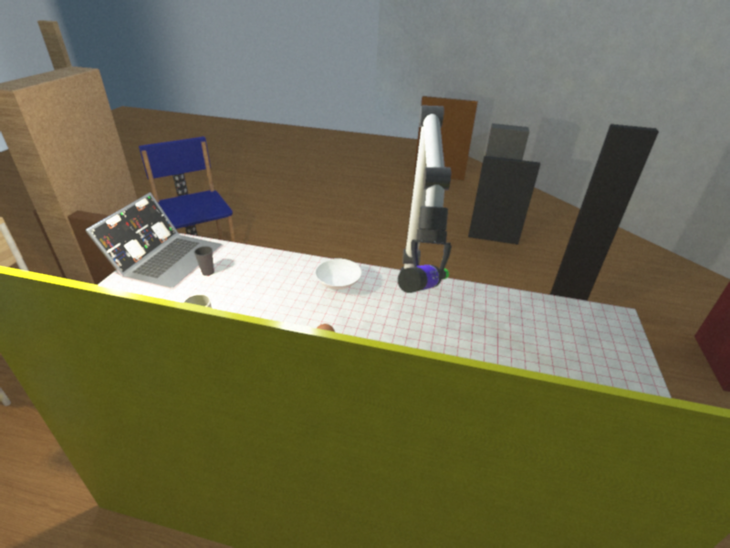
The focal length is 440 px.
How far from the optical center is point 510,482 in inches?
40.95

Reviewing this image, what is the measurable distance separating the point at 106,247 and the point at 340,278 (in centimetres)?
85.2

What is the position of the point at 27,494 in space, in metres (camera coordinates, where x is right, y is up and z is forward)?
(-1.413, -0.923, 1.831)

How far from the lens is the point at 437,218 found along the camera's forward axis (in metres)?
1.06

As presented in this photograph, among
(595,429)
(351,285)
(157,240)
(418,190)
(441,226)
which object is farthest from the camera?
(157,240)

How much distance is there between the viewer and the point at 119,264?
1604 millimetres

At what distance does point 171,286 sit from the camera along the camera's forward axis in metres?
1.57

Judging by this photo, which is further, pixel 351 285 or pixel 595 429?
pixel 351 285

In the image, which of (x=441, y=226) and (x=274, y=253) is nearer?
(x=441, y=226)

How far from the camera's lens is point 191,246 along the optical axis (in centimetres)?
178.8

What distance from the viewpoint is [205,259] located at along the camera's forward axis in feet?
5.23

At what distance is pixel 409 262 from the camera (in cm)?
160.6

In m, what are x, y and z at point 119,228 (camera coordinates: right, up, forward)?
(-0.916, 0.169, 1.634)

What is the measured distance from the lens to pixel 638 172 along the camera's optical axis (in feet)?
7.54

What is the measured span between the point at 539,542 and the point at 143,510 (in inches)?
56.88

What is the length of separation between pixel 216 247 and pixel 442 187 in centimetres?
107.2

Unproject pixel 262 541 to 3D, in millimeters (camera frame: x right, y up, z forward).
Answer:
(-374, -973, 1592)

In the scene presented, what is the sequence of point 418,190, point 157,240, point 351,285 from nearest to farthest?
1. point 418,190
2. point 351,285
3. point 157,240

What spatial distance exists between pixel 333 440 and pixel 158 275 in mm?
946

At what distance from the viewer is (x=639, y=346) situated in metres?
1.41

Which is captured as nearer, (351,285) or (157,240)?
(351,285)

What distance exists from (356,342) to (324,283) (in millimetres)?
671

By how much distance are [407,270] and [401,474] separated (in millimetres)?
538
